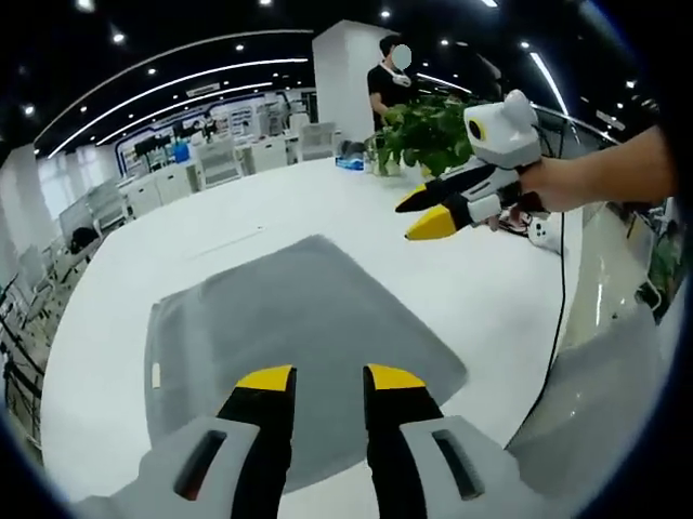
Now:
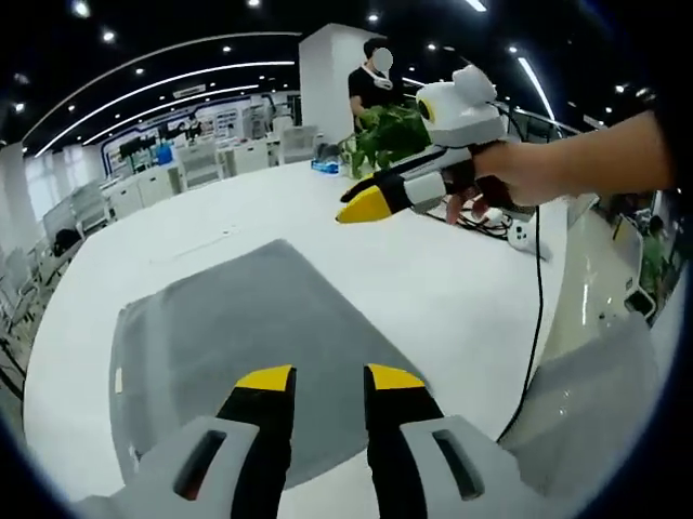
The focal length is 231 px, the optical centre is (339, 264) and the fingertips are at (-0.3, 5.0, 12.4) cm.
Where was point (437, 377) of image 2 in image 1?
[475, 364]
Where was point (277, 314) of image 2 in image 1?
[321, 308]
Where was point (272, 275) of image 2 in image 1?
[312, 269]
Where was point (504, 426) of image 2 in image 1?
[528, 409]
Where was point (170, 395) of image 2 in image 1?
[215, 388]
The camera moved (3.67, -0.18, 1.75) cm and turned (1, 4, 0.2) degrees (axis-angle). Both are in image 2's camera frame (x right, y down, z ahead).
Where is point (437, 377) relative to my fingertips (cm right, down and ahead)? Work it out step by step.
Match in image 1: (475, 364)
Lens distortion: too large to triangulate
Depth: about 21.8 cm
Right of the camera: about 10.9 cm
Down from the camera: about 12.6 cm
Offset = (right, down, depth) - fingertips = (10.9, 12.6, 21.8) - (-0.3, 5.0, 12.4) = (11.2, 7.6, 9.4) cm
Between the fingers? no
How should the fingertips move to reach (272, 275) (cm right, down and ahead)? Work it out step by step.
Match in image 1: (312, 269)
Lens distortion: too large to triangulate
Depth: about 36.6 cm
Right of the camera: about -11.0 cm
Down from the camera: about 1.8 cm
Offset = (right, down, depth) - fingertips = (-11.0, 1.8, 36.6) - (-0.3, 5.0, 12.4) = (-10.7, -3.2, 24.2) cm
Between the fingers? no
